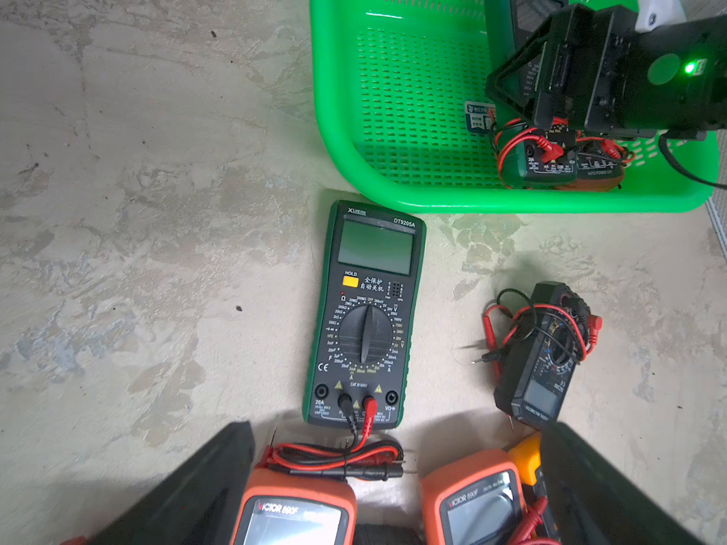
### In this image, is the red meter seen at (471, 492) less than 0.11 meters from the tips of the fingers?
No

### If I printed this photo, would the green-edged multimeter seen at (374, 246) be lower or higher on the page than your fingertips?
The green-edged multimeter seen at (374, 246) is higher in the photo.

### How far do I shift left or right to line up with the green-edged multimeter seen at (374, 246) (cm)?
Just about 2.3 centimeters to the left.

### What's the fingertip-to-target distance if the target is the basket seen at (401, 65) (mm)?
roughly 329 millimeters

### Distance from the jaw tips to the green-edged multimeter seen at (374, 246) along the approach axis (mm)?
174 millimeters along the approach axis.

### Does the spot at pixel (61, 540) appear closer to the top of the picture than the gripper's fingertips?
No.

